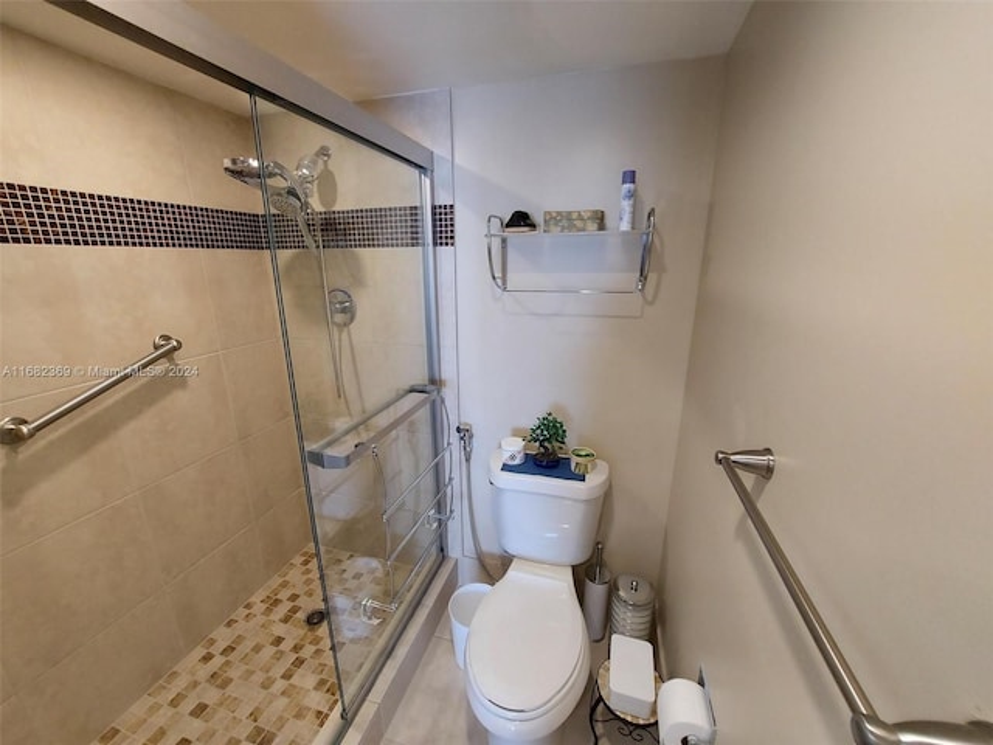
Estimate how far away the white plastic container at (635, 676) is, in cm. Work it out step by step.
Edges: (631, 637), (631, 716)
Real size ~ 25.0 cm
Size in pixels = 716 - 637 = 79 px
Focal length ~ 390 px
Distance from the camera = focal length * real size / size in pixels = 390 * 25.0 / 79 = 123.4 cm
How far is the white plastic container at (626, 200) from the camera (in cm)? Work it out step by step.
Edges: (630, 169), (625, 231)
Real size ~ 20.5 cm
Size in pixels = sqrt((630 - 625)**2 + (231 - 169)**2) = 62 px
Distance from the camera = focal length * real size / size in pixels = 390 * 20.5 / 62 = 129.0 cm
